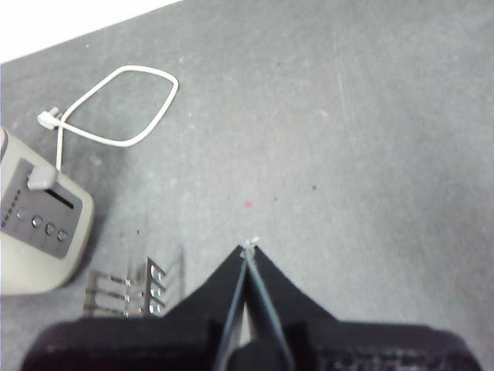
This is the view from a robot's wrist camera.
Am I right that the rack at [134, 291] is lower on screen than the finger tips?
Yes.

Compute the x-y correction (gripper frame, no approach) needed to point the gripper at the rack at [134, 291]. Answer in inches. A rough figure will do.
Left: 6 in / down: 8 in.

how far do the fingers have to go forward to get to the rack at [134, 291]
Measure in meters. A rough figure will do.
Roughly 0.24 m.

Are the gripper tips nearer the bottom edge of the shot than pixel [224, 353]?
No.

